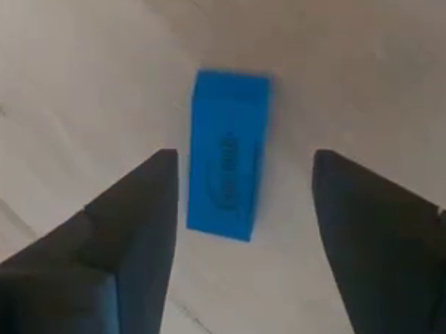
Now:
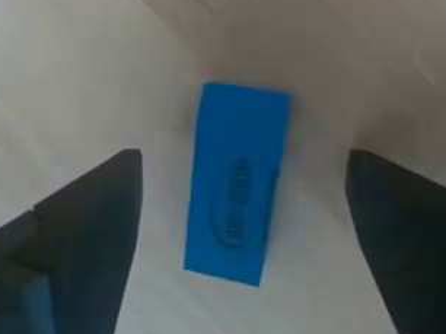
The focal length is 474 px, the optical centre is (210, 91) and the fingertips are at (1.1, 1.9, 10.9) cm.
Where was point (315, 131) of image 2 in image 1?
[292, 108]
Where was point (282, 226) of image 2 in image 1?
[267, 191]
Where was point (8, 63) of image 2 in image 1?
[32, 58]
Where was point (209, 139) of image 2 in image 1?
[203, 119]
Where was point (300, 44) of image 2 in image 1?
[277, 35]
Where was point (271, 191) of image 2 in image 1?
[257, 162]
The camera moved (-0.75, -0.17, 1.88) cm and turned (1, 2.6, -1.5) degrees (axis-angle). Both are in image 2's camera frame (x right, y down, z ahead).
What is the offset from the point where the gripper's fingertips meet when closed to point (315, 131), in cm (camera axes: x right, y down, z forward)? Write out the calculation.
Match in image 1: (292, 108)
Lens distortion: small
With the camera's turn undone = (292, 108) rotated by (-1, -2.6, 1.5) degrees = (269, 118)
Shift in x = 269 - 315 = -46 px
Pixels from centre = 269 - 210 = 59 px
Depth = (focal length × move right - pixels from centre × move ahead) / shift = (474 × (-0.75) - 59 × 1.88) / (-46) = (-355.5 - 110.92) / (-46) = -466.42 / (-46) = 10.1 cm
Right of the camera = (x - centre x) × depth / focal length = (315 - 210) × 10.1 / 474 = 2.2 cm
Down from the camera = (y - centre y) × depth / focal length = (131 - 91) × 10.1 / 474 = 0.9 cm
From the fingertips = (right, down, depth) - fingertips = (2.2, 0.9, 10.1) - (1.1, 1.9, 10.9) = (1.1, -1.0, -0.8) cm
Between the fingers? maybe
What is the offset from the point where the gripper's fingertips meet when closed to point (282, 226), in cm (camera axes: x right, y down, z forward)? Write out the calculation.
Match in image 1: (267, 191)
Lens distortion: small
With the camera's turn undone = (267, 191) rotated by (-1, -2.6, 1.5) degrees = (243, 200)
Shift in x = 243 - 282 = -39 px
Pixels from centre = 243 - 210 = 33 px
Depth = (focal length × move right - pixels from centre × move ahead) / shift = (474 × (-0.75) - 33 × 1.88) / (-39) = (-355.5 - 62.04) / (-39) = -417.54 / (-39) = 10.7 cm
Right of the camera = (x - centre x) × depth / focal length = (282 - 210) × 10.7 / 474 = 1.6 cm
Down from the camera = (y - centre y) × depth / focal length = (226 - 91) × 10.7 / 474 = 3.0 cm
From the fingertips = (right, down, depth) - fingertips = (1.6, 3.0, 10.7) - (1.1, 1.9, 10.9) = (0.5, 1.1, -0.2) cm
Between the fingers? maybe
